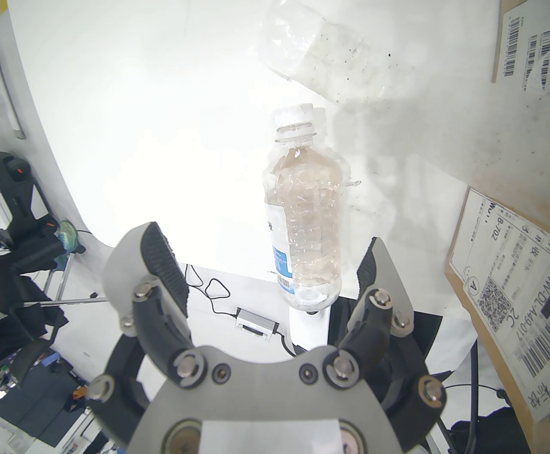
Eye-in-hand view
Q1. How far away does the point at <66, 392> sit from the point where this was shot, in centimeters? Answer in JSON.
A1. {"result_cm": 305.5}

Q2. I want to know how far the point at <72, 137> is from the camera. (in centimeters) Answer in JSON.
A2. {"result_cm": 26.6}

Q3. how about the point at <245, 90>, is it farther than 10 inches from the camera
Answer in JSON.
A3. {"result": false}

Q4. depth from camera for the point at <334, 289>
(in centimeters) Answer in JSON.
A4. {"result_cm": 20.1}

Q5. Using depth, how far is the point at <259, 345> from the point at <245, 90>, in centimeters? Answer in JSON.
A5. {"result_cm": 157.4}

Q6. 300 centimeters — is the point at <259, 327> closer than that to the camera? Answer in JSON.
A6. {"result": true}

